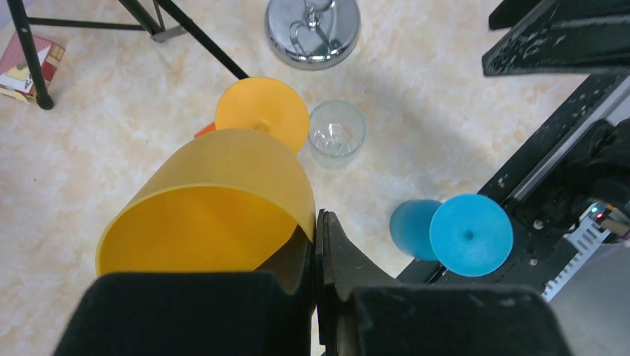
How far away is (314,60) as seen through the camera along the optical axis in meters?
0.47

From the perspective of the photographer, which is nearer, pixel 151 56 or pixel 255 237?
pixel 255 237

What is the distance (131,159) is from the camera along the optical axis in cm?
47.5

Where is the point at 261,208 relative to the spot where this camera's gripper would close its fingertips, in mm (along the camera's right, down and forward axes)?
(-30, -4, 13)

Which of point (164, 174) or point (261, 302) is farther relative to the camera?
point (164, 174)

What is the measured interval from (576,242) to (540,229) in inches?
2.23

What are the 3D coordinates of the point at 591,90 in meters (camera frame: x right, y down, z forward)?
(0.416, -0.135, 0.486)

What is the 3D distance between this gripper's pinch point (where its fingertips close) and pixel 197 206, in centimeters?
6.1

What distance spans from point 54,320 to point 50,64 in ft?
1.24

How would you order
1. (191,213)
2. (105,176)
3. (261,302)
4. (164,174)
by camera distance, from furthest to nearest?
(105,176), (191,213), (164,174), (261,302)

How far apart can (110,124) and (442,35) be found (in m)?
0.53

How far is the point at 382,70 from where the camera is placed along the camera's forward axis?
1.600 ft

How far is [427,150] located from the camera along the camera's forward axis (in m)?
0.47

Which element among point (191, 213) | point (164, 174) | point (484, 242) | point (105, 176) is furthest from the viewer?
point (105, 176)

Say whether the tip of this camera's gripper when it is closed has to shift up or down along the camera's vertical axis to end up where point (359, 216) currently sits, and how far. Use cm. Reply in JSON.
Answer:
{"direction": "down", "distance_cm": 3.5}

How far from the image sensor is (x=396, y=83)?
0.48 m

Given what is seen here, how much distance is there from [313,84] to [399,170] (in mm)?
182

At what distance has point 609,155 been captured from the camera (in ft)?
1.14

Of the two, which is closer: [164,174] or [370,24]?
[164,174]

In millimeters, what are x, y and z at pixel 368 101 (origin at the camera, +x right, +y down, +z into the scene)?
(72, -115, 482)

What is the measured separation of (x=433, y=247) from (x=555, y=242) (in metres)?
0.27

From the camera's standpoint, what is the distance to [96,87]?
1.607 ft

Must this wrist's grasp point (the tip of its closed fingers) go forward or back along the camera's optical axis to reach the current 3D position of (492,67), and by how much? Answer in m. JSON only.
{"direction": "forward", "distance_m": 0.028}

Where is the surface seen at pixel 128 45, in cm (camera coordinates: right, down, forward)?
(-30.0, -20.8, 49.8)

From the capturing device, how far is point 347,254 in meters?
0.09

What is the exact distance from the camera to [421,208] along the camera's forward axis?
0.39 m
